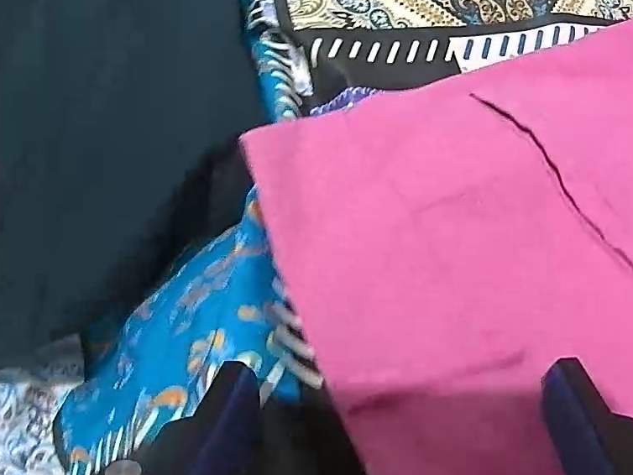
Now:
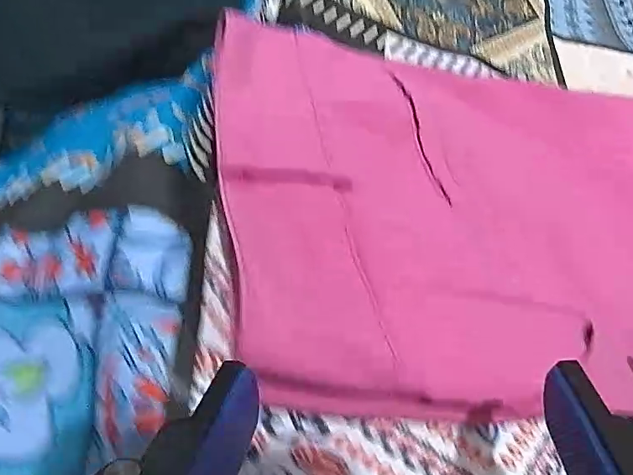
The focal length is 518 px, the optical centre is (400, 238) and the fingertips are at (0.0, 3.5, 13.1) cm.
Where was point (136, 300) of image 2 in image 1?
out of view
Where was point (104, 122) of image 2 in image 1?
[174, 331]
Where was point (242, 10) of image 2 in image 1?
[264, 112]
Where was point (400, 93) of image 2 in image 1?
[505, 123]
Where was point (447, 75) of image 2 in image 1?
[542, 56]
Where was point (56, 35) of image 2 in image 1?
[75, 233]
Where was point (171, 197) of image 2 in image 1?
[303, 468]
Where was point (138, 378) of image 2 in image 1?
out of view
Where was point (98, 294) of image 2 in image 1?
out of view
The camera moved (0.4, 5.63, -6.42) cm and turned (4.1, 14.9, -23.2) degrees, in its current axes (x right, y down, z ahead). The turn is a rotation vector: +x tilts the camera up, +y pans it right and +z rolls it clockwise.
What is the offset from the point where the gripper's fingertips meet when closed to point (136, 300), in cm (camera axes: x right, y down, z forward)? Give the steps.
In image 1: out of view, so can't triangulate
Depth ~ 13.7 cm
Right of the camera ~ -7.8 cm
Down from the camera ~ 1.8 cm
Offset = (right, down, depth) - fingertips = (-7.8, 1.8, 13.7) - (0.0, 3.5, 13.1) = (-7.8, -1.7, 0.6) cm
Between the fingers? no
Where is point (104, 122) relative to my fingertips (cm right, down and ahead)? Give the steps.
In image 1: (174, 331)
Lens distortion: too large to triangulate
Depth ~ 21.0 cm
Right of the camera ~ -13.9 cm
Down from the camera ~ -5.4 cm
Offset = (right, down, depth) - fingertips = (-13.9, -5.4, 21.0) - (0.0, 3.5, 13.1) = (-13.9, -8.9, 7.9) cm
Between the fingers? no
